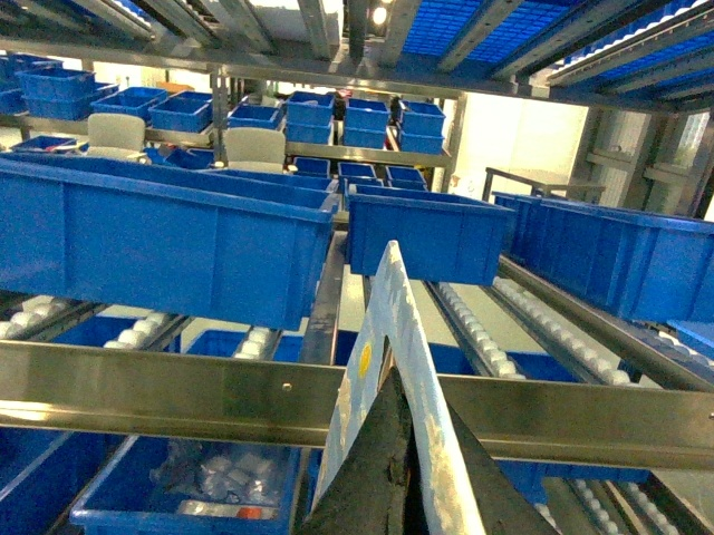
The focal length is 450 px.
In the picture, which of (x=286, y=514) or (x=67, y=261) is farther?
(x=286, y=514)

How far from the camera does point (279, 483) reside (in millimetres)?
1037

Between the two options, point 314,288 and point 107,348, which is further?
point 314,288

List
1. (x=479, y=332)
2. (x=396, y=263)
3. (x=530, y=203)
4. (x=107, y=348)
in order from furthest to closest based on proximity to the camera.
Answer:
(x=530, y=203) > (x=479, y=332) > (x=107, y=348) > (x=396, y=263)

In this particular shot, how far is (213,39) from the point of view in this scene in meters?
1.09

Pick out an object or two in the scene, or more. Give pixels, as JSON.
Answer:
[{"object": "thin pale paper sheet", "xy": [391, 323]}]

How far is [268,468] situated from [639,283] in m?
0.89

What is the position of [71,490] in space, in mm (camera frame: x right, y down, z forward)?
(-623, 453, 937)

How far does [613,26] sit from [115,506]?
1.29 metres

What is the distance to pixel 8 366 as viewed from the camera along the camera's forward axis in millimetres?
459

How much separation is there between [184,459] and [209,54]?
1.01 metres

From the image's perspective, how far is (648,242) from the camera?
71.1cm

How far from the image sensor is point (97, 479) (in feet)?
2.63

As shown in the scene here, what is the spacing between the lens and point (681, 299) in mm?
725

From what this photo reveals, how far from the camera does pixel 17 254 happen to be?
580 millimetres

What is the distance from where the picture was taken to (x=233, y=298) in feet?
1.96

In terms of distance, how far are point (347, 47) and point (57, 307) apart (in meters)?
0.91

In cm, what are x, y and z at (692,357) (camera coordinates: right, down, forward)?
(47.5, 11.7, 65.0)
